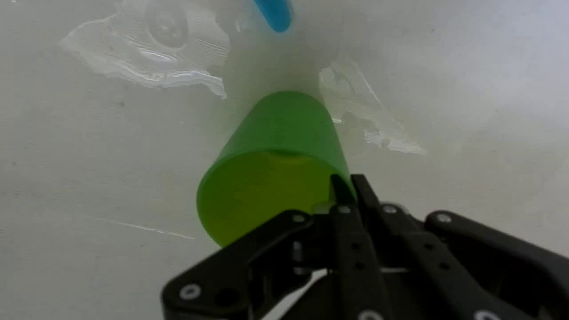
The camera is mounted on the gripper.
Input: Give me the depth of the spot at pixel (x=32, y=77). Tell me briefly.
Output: The depth of the spot at pixel (x=32, y=77) is 19.2cm.
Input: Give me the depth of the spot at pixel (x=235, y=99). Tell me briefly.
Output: The depth of the spot at pixel (x=235, y=99) is 20.9cm.
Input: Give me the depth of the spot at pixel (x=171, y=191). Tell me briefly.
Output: The depth of the spot at pixel (x=171, y=191) is 24.7cm.
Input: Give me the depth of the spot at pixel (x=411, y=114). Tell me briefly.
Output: The depth of the spot at pixel (x=411, y=114) is 22.5cm.
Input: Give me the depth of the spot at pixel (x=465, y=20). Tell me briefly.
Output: The depth of the spot at pixel (x=465, y=20) is 19.1cm.
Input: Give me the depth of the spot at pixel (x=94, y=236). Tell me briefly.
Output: The depth of the spot at pixel (x=94, y=236) is 26.6cm.
